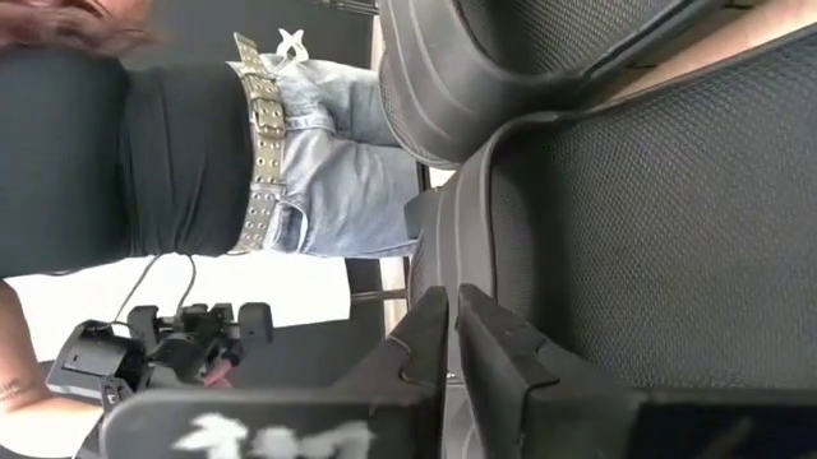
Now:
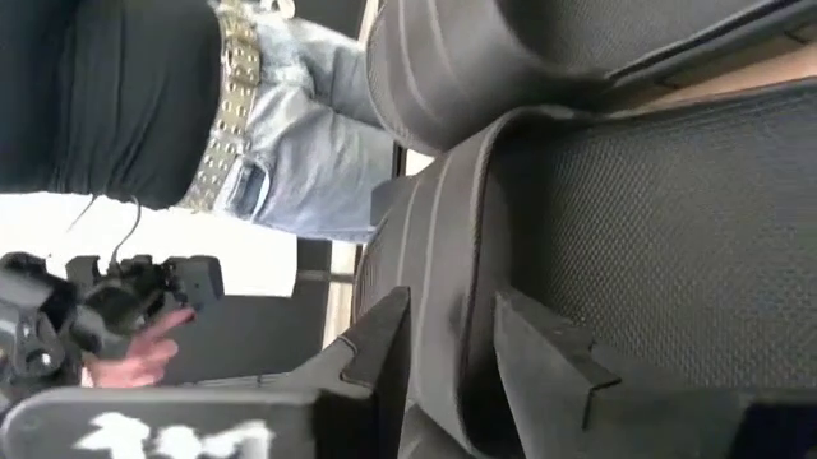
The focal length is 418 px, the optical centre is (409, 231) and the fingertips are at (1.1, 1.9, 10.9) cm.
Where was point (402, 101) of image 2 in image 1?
[415, 125]
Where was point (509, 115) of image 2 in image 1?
[502, 129]
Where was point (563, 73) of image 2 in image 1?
[542, 80]
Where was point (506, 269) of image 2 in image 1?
[526, 261]
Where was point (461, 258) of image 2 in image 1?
[481, 258]
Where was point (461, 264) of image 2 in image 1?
[482, 264]
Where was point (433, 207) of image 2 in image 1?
[455, 217]
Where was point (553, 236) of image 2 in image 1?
[565, 223]
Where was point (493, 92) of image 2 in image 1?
[489, 108]
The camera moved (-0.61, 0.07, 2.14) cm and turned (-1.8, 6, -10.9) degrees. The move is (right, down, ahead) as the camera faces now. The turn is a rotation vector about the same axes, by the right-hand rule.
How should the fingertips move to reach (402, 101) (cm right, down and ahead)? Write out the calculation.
Same point in image 1: (415, 125)
Lens distortion: small
Corrected for the turn = (415, 125) rotated by (1.8, -6, 10.9) degrees = (393, 110)
Shift in x = 393 - 402 = -9 px, too small to triangulate
Depth ≈ 18.6 cm
Right of the camera = (x - centre x) * depth / focal length = (402 - 409) * 18.6 / 418 = -0.3 cm
Down from the camera = (y - centre y) * depth / focal length = (101 - 231) * 18.6 / 418 = -5.8 cm
Offset = (right, down, depth) - fingertips = (-0.3, -5.8, 18.6) - (1.1, 1.9, 10.9) = (-1.4, -7.7, 7.7) cm
If I closed now, would that point be between the fingertips? no
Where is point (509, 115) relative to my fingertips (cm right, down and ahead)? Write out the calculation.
Same point in image 1: (502, 129)
Lens distortion: small
Corrected for the turn = (502, 129) rotated by (1.8, -6, 10.9) degrees = (476, 132)
Shift in x = 476 - 509 = -33 px
Pixels from centre = 476 - 409 = 67 px
Depth = (focal length * move right - pixels from centre * move ahead) / shift = (418 * (-0.61) - 67 * 2.14) / (-33) = (-254.98 - 143.38) / (-33) = -398.36 / (-33) = 12.1 cm
Right of the camera = (x - centre x) * depth / focal length = (509 - 409) * 12.1 / 418 = 2.9 cm
Down from the camera = (y - centre y) * depth / focal length = (115 - 231) * 12.1 / 418 = -3.4 cm
Offset = (right, down, depth) - fingertips = (2.9, -3.4, 12.1) - (1.1, 1.9, 10.9) = (1.8, -5.3, 1.2) cm
If I closed now, would that point be between the fingertips? no
